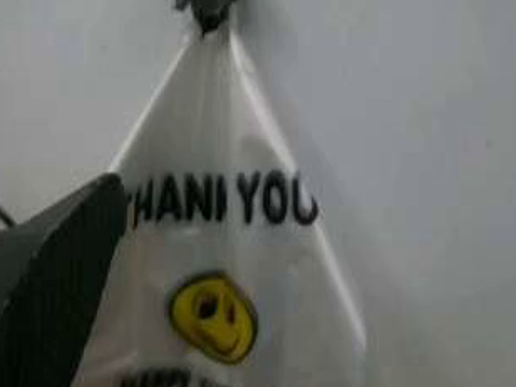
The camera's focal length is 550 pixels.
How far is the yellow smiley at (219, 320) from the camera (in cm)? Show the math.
Actual size ≈ 8.7 cm
Opposite edges: (184, 285), (249, 350)
Size in pixels = √((249 - 184)² + (350 - 285)²) = 92 px
Depth = focal length · actual size / size in pixels = 550 · 8.7 / 92 = 52.0 cm
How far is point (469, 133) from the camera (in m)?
0.468
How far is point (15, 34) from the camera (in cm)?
58.0
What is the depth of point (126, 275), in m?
0.518
